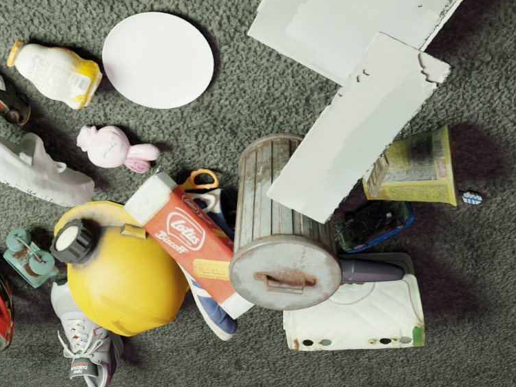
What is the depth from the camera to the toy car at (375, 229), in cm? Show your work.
Edge pixels: (337, 241), (410, 203)
True size across the view: about 11.6 cm
Size in pixels = sqrt((410 - 337)^2 + (241 - 203)^2) = 82 px
Focal length: about 630 px
Distance from the camera = focal length * true size / size in pixels = 630 * 11.6 / 82 = 89.1 cm
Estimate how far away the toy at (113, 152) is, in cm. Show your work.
Edge pixels: (79, 132), (149, 167)
True size across the view: about 10.6 cm
Size in pixels = sqrt((149 - 79)^2 + (167 - 132)^2) = 78 px
Distance from the camera = focal length * true size / size in pixels = 630 * 10.6 / 78 = 85.6 cm
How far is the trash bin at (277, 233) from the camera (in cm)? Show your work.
Edge pixels: (286, 134), (285, 310)
True size across the view: about 22.1 cm
Size in pixels = sqrt((286 - 285)^2 + (310 - 134)^2) = 176 px
Distance from the camera = focal length * true size / size in pixels = 630 * 22.1 / 176 = 79.1 cm
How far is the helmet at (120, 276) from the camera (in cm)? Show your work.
Edge pixels: (62, 214), (166, 324)
True size across the view: about 23.6 cm
Size in pixels = sqrt((166 - 62)^2 + (324 - 214)^2) = 151 px
Distance from the camera = focal length * true size / size in pixels = 630 * 23.6 / 151 = 98.5 cm
